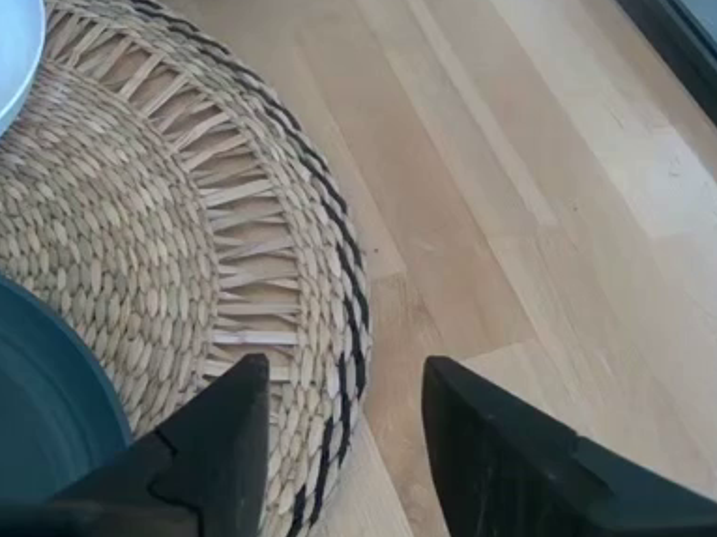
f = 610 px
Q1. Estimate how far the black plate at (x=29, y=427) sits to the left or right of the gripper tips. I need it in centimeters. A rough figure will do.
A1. 10 left

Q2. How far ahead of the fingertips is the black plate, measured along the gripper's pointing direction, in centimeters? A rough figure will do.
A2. 8

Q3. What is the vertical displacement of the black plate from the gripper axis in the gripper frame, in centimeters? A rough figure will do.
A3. 6 down

